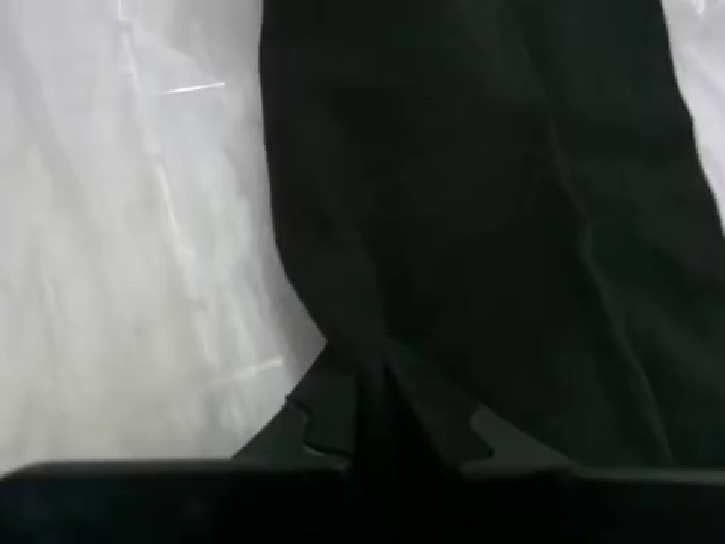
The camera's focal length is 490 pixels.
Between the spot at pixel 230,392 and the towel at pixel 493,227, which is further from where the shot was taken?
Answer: the towel at pixel 493,227
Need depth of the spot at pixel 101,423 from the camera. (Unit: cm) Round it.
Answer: about 10 cm
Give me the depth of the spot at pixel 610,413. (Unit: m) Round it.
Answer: about 0.13 m
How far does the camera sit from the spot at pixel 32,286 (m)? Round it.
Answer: about 0.10 m
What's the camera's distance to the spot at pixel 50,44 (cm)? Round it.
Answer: about 13 cm
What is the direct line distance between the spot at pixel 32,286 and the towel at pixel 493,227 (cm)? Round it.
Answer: about 12 cm
